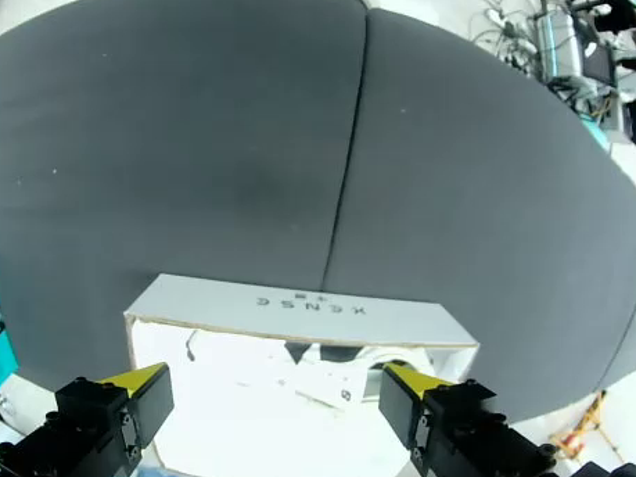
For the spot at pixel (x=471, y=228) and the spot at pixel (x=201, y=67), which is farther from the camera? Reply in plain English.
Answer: It would be the spot at pixel (x=471, y=228).
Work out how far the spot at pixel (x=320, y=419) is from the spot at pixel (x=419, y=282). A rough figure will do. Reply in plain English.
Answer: Approximately 8 inches.
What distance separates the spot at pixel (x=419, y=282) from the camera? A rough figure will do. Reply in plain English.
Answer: 14 inches or so.
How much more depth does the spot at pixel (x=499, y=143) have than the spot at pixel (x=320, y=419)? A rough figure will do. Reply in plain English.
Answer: 2 inches behind.
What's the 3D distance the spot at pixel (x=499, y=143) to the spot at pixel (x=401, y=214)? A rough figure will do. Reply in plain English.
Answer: ~7 inches
